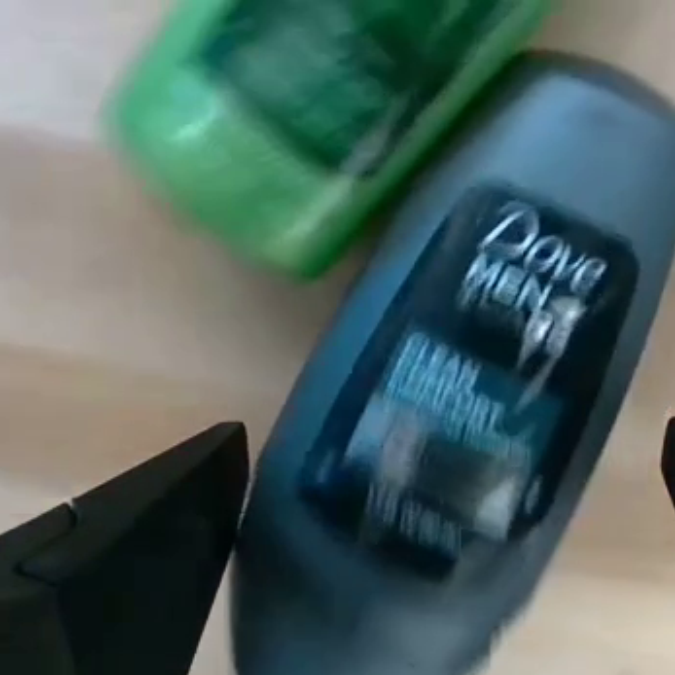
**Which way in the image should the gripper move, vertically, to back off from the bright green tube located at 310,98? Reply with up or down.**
down

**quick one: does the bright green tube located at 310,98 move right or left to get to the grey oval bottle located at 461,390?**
right

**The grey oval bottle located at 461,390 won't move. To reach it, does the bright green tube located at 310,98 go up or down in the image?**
down

